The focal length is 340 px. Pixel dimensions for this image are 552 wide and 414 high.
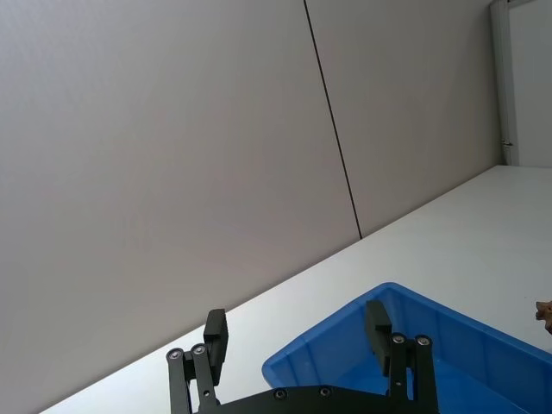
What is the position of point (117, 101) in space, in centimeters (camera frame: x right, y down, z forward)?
(-20.5, -12.9, 43.3)

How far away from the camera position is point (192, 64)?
0.47 m

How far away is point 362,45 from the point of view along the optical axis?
0.59 m

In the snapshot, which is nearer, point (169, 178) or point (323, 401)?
point (323, 401)

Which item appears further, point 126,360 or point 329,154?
point 329,154

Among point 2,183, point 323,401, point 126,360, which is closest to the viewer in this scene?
point 323,401

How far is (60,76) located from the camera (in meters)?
0.40

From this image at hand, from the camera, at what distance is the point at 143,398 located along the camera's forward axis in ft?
1.34

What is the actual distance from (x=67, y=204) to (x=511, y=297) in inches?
21.92

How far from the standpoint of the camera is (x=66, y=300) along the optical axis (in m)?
0.43

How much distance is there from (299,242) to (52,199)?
37.0 cm

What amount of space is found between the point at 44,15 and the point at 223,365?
46.9 centimetres

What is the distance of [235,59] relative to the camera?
496mm

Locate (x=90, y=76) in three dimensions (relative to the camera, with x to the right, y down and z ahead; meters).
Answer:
(-0.231, -0.155, 0.415)

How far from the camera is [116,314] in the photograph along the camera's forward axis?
466 millimetres

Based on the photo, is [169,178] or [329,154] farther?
[329,154]

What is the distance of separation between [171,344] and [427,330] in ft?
1.15

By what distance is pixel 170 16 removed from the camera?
44.9 cm

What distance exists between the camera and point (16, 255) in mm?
401

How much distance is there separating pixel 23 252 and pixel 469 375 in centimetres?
50.4

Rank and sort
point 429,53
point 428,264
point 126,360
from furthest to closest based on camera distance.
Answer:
point 429,53
point 428,264
point 126,360

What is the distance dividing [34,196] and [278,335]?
0.35 meters

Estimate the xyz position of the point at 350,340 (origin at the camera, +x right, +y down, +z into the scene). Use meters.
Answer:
(0.077, 0.145, 0.355)
